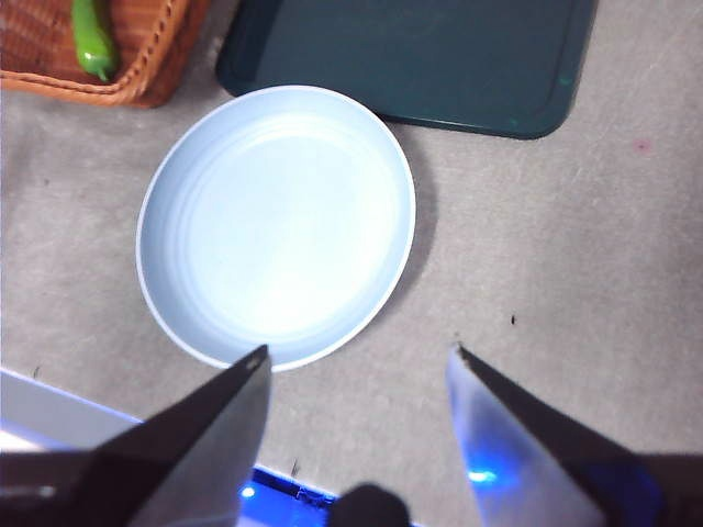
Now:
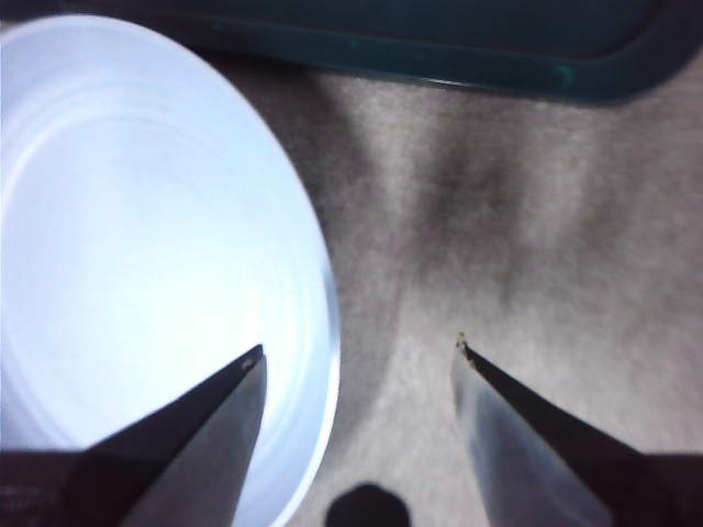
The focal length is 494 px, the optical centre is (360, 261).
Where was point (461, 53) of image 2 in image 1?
[470, 115]
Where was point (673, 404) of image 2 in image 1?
[565, 261]
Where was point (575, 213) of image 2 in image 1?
[518, 180]
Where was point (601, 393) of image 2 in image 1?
[532, 259]
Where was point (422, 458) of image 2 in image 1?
[442, 303]
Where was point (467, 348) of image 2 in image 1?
on the gripper
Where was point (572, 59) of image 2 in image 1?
[515, 119]
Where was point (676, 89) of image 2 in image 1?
[556, 133]
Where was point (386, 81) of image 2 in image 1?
[434, 127]
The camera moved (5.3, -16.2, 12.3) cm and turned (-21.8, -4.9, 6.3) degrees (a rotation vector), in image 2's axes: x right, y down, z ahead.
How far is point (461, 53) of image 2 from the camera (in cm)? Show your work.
Match in image 1: (470, 115)
Lens distortion: small
With the camera's turn undone = (470, 115) rotated by (21.8, 4.9, -6.3) degrees = (514, -155)
Parallax in y = -155 − 53 = -208 px
Pixels from centre = -155 − 261 = -416 px
Depth = (focal length × move down − pixels from centre × move ahead) / parallax = (494 × (-16.2) − (-416) × 12.3) / (-208) = (-8002.8 − (-5116.8)) / (-208) = -2886 / (-208) = 13.9 cm
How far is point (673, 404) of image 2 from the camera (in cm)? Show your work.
Match in image 1: (565, 261)
Lens distortion: small
With the camera's turn undone = (565, 261) rotated by (21.8, 4.9, -6.3) degrees = (625, 30)
Parallax in y = 30 − 404 = -374 px
Pixels from centre = 30 − 261 = -231 px
Depth = (focal length × move down − pixels from centre × move ahead) / parallax = (494 × (-16.2) − (-231) × 12.3) / (-374) = (-8002.8 − (-2841.3)) / (-374) = -5161.5 / (-374) = 13.8 cm
